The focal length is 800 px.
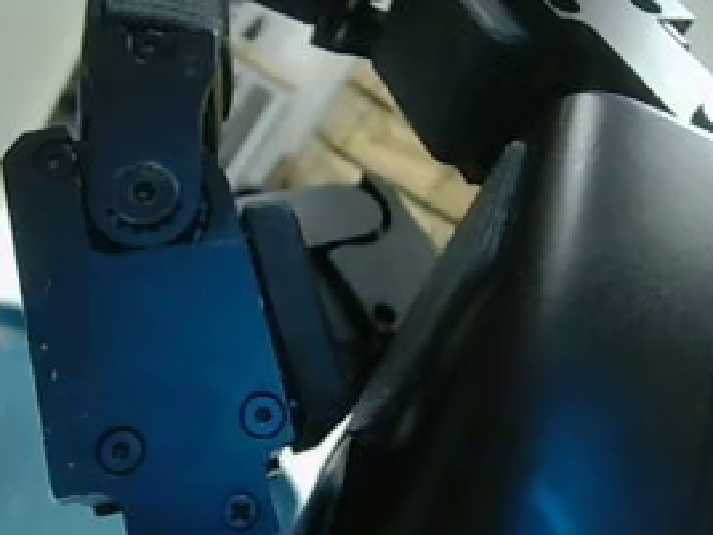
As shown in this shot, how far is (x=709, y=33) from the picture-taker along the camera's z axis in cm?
312.1

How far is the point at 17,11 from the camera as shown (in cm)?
27.6

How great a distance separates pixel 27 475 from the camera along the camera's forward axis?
27.7cm

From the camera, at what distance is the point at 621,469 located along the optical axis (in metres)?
0.056

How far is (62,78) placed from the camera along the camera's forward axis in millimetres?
311

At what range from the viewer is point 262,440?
0.071 metres

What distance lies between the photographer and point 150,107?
76 millimetres
